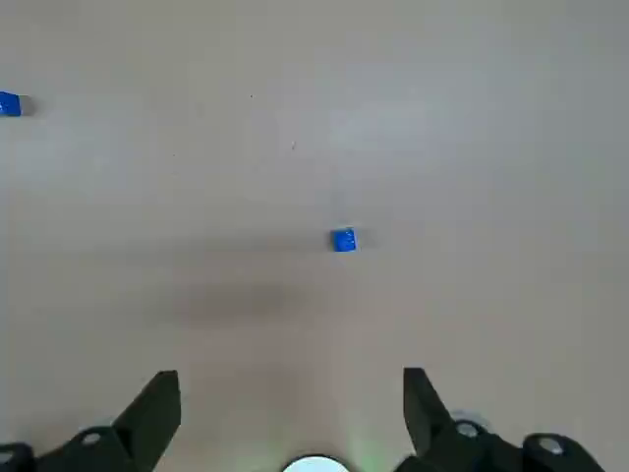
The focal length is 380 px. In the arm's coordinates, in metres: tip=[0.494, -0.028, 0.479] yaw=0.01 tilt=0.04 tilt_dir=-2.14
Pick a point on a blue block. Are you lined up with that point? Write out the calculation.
Blue block: at (344, 238)
Where the gripper would land: (318, 227)
Error right in the image ≈ 0.041 m
Error up in the image ≈ -0.012 m
Image right, in the arm's axes = (cos(yaw), sin(yaw)) = (cos(0.01), sin(0.01)) = (1.000, 0.010)
Image up, in the arm's axes = (-sin(yaw), cos(yaw)) = (-0.010, 1.000)
Move = error right × image right + error up × image up = 0.041 × (1.000, 0.010) + (-0.012) × (-0.010, 1.000) = (0.041, -0.012) m
Target = tip + move = (0.494, -0.028) + (0.041, -0.012) = (0.535, -0.040) m
Distance to move = √(0.041² + (-0.012)²) = 0.043 m
Lined up (within 0.02 m)? 0.043 ≥ 0.02, so no
